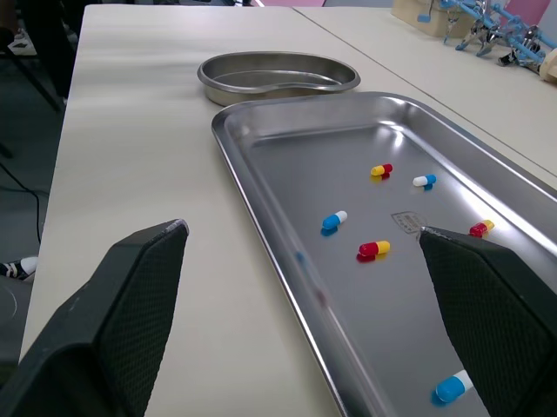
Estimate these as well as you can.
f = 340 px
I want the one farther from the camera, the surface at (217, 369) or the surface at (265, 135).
the surface at (265, 135)

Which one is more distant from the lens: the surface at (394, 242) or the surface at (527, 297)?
the surface at (394, 242)

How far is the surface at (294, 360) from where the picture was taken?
~0.154 meters

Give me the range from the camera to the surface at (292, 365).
~0.152 meters

